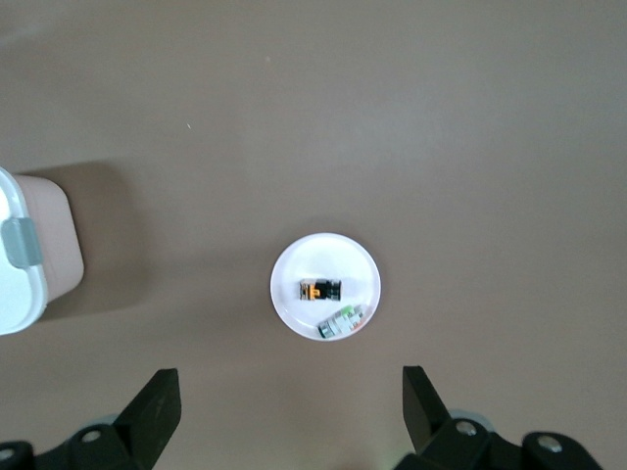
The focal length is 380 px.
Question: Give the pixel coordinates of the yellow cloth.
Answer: I don't see any yellow cloth in this image.

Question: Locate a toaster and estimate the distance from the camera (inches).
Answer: No toaster in view, so I can't say.

